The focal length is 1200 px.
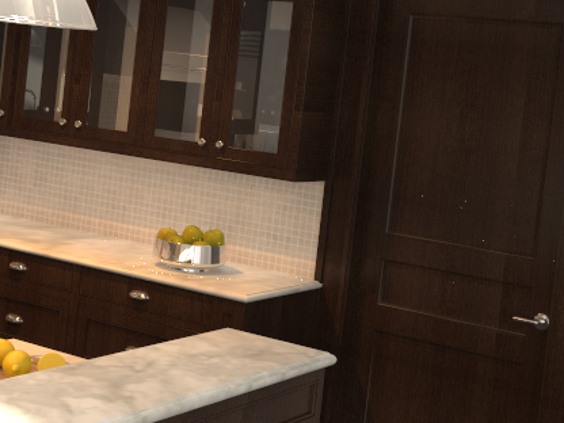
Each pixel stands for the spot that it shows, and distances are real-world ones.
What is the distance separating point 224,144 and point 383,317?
0.99 meters

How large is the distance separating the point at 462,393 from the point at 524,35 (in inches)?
57.7

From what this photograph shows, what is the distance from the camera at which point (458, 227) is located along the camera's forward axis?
498 centimetres

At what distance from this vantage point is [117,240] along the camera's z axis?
5644 mm

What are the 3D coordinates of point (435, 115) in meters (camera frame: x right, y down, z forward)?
(0.63, -0.40, 5.00)

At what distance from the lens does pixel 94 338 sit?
5056mm

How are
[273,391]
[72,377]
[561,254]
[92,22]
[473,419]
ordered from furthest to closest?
[473,419] > [561,254] > [273,391] > [72,377] > [92,22]

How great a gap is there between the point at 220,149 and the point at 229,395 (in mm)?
2569

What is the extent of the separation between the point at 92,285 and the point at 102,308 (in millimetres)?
106

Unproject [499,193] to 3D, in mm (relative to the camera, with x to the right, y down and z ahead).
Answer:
(868, -78, 4884)

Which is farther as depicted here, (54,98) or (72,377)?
(54,98)

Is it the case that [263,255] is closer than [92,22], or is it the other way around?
[92,22]

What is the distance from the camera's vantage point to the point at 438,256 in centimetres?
501

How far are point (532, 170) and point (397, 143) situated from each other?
580 millimetres

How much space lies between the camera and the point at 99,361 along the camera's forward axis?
2.64m

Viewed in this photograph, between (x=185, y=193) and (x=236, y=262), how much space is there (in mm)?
413

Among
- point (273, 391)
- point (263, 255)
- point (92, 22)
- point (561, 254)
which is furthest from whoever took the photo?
point (263, 255)

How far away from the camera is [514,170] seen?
485 centimetres

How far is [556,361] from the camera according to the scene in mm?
4702

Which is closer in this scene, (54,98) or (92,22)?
(92,22)

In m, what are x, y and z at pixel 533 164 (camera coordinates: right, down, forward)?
(0.99, -0.19, 4.81)

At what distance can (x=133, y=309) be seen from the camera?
493cm

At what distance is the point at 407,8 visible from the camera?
198 inches
